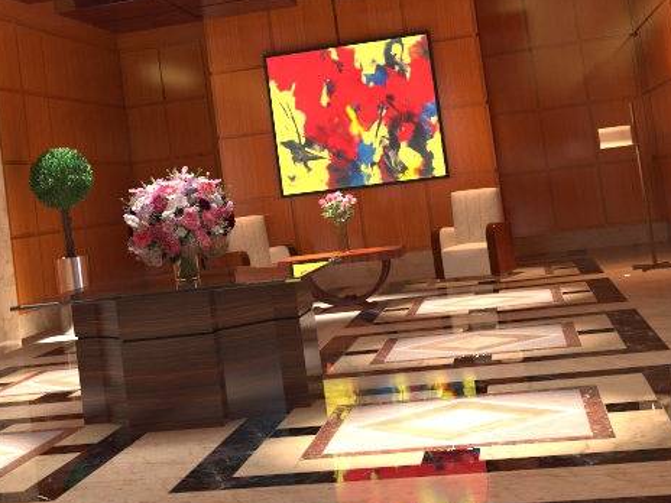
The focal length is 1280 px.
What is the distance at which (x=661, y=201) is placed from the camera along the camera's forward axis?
16706 millimetres

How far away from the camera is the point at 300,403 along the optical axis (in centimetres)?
720

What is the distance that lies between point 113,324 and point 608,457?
2.98 meters

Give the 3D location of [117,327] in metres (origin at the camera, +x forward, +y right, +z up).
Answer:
(7.12, -1.21, -0.42)

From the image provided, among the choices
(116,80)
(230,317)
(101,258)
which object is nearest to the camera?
(230,317)

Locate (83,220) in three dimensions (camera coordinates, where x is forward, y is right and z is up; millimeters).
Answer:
(15614, -3096, 366)

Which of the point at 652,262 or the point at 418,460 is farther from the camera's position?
the point at 652,262

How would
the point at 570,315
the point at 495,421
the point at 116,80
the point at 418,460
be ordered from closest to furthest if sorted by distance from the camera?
1. the point at 418,460
2. the point at 495,421
3. the point at 570,315
4. the point at 116,80

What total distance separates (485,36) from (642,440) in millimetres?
12211

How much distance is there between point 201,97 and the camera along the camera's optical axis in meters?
17.8

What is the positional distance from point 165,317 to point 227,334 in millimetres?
363

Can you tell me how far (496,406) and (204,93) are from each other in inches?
464

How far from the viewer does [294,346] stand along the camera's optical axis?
719 centimetres

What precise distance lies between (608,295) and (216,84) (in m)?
6.13

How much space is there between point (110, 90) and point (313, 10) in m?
3.53

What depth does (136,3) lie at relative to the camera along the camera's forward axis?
41.8ft

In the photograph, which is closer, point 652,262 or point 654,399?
point 654,399

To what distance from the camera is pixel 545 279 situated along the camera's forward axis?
13396 millimetres

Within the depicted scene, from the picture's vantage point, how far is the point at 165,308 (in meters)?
6.86

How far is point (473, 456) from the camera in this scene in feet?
18.2

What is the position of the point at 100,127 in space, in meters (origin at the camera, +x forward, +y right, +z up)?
(16.67, -3.09, 1.61)

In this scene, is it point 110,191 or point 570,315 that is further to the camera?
point 110,191

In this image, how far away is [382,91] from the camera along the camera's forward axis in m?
15.2
